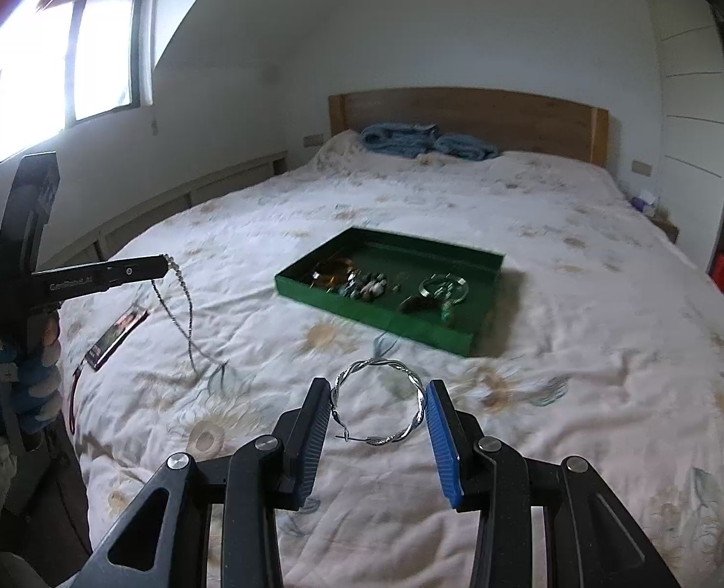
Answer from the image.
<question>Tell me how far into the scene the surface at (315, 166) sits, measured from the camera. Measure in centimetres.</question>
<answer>The depth is 153.2 cm.</answer>
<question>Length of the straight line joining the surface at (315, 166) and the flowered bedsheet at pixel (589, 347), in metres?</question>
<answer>The distance is about 1.554 m.</answer>
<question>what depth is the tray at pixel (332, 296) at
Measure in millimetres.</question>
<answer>Somewhere near 393 mm.</answer>
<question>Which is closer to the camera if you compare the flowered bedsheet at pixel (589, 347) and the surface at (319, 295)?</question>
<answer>It's the flowered bedsheet at pixel (589, 347).</answer>
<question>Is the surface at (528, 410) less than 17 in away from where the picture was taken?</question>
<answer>Yep.</answer>
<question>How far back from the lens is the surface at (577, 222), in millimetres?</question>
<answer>The depth is 669 mm.</answer>
